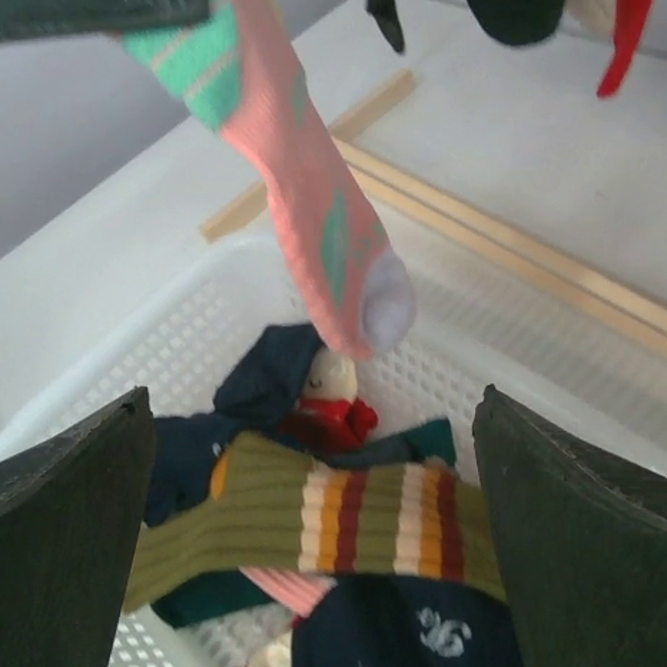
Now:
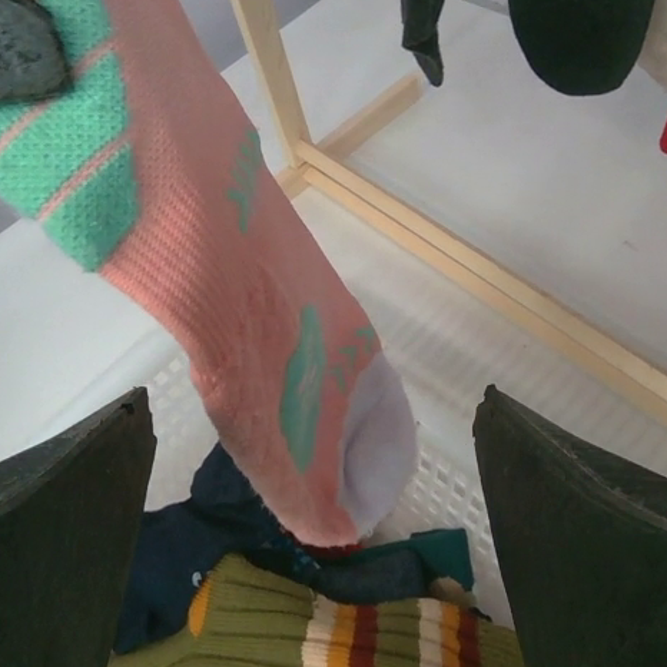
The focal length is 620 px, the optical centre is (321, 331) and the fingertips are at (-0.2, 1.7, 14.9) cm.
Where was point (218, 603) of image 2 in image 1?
[235, 467]
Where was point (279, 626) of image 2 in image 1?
[285, 481]
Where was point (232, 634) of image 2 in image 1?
[246, 490]
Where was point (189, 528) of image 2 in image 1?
[210, 420]
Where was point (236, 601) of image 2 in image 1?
[250, 464]
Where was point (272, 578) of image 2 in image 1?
[280, 448]
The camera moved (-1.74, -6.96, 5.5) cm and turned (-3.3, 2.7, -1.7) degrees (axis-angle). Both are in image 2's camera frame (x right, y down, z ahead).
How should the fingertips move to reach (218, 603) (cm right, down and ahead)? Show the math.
Same point in image 1: (235, 467)
Lens distortion: small
Corrected for the turn = (235, 467) rotated by (3.3, -2.7, 1.7) degrees = (203, 428)
Parallax in y = 428 − 603 = -175 px
Pixels from centre = 428 − 331 = 97 px
Depth = (focal length × move down − pixels from centre × move ahead) / parallax = (620 × (-6.96) − 97 × 5.5) / (-175) = (-4315.2 − 533.5) / (-175) = -4848.7 / (-175) = 27.7 cm
Right of the camera ≈ -4.7 cm
Down from the camera ≈ 12.3 cm
Offset = (right, down, depth) − fingertips = (-4.7, 12.3, 27.7) − (-0.2, 1.7, 14.9) = (-4.5, 10.6, 12.8) cm
If I closed now, would that point be between the fingertips? no
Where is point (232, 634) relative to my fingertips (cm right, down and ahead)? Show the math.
Same point in image 1: (246, 490)
Lens distortion: small
Corrected for the turn = (246, 490) rotated by (3.3, -2.7, 1.7) degrees = (213, 451)
Parallax in y = 451 − 634 = -183 px
Pixels from centre = 451 − 331 = 120 px
Depth = (focal length × move down − pixels from centre × move ahead) / parallax = (620 × (-6.96) − 120 × 5.5) / (-183) = (-4315.2 − 660) / (-183) = -4975.2 / (-183) = 27.2 cm
Right of the camera = (x − centre x) × depth / focal length = (232 − 321) × 27.2 / 620 = -3.9 cm
Down from the camera = (y − centre y) × depth / focal length = (634 − 331) × 27.2 / 620 = 13.3 cm
Offset = (right, down, depth) − fingertips = (-3.9, 13.3, 27.2) − (-0.2, 1.7, 14.9) = (-3.7, 11.6, 12.3) cm
If I closed now, would that point be between the fingertips? no
